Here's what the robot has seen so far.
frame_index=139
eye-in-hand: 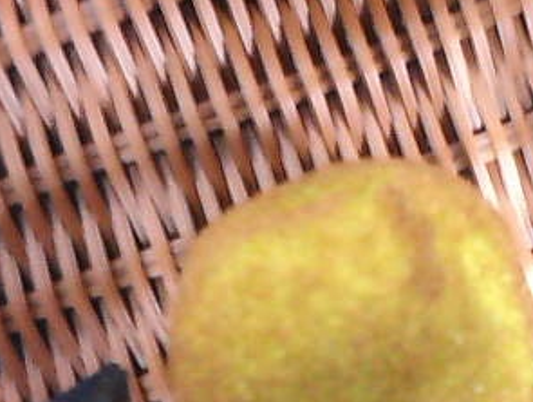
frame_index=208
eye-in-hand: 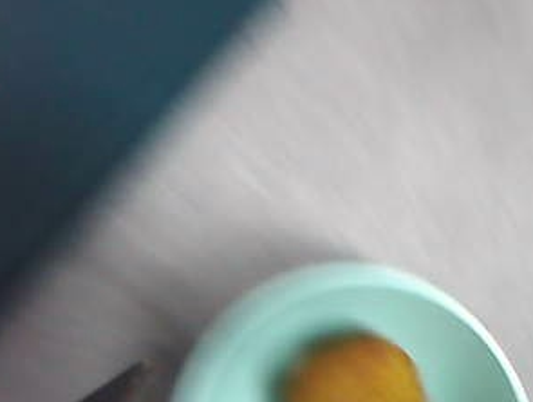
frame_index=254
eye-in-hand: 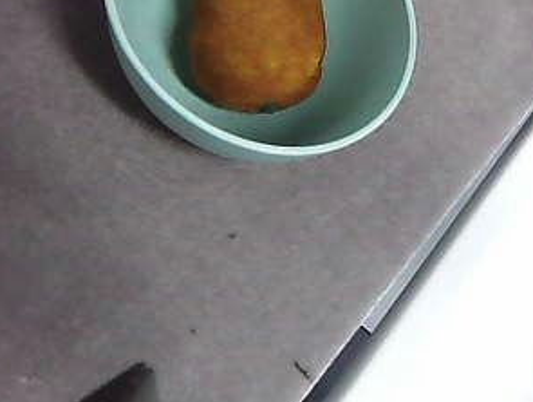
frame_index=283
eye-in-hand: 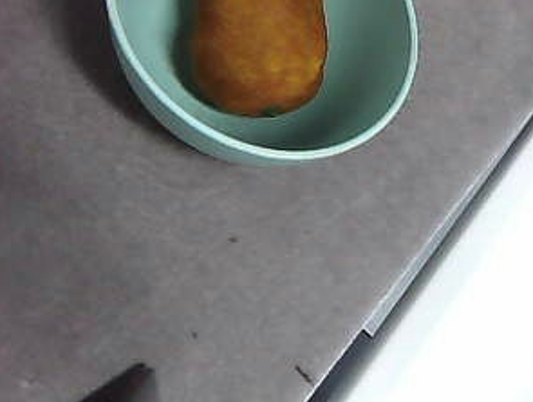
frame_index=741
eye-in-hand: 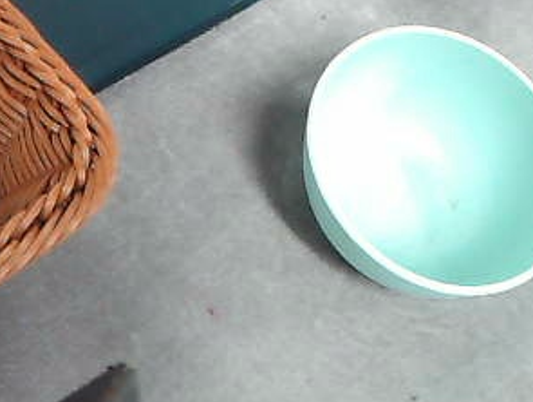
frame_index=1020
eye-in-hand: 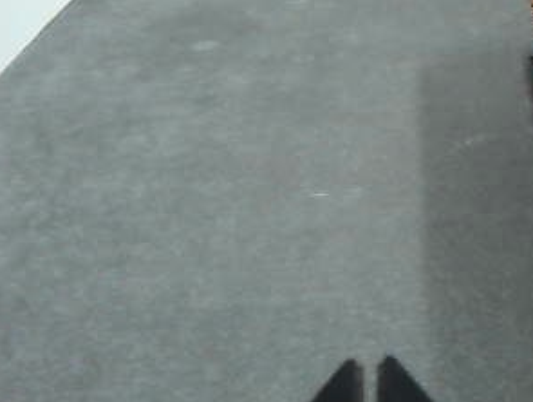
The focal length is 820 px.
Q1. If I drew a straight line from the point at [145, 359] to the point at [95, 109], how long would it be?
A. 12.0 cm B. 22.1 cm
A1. B

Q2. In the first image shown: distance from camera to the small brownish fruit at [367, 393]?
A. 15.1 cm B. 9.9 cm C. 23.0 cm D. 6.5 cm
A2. B

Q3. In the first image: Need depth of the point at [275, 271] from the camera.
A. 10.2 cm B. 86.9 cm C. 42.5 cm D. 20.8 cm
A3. A

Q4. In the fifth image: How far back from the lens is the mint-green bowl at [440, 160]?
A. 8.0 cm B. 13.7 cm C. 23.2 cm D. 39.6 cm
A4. D

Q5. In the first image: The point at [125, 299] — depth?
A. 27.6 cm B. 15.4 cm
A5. B

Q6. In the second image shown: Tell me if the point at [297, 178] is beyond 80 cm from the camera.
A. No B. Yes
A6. A

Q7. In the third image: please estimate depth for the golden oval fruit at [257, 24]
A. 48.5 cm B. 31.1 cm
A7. B

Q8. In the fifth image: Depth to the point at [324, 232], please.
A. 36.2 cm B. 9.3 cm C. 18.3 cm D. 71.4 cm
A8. A

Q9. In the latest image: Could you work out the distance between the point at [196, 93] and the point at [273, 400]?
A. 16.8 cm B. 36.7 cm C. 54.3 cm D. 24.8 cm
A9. D

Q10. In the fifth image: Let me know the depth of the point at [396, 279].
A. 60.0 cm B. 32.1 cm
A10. B

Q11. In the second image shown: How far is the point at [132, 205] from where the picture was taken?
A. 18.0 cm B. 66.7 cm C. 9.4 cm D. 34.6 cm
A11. D

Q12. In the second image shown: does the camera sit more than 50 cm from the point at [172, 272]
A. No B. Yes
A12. A

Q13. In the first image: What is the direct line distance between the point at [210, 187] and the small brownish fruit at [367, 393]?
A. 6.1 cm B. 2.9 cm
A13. A

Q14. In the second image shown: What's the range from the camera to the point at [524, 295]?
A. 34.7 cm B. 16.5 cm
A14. A

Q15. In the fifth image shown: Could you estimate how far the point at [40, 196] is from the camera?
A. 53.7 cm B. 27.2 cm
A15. B

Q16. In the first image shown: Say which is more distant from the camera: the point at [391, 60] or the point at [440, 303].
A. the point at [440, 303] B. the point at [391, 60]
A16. B

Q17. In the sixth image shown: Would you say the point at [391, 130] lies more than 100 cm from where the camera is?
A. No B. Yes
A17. A

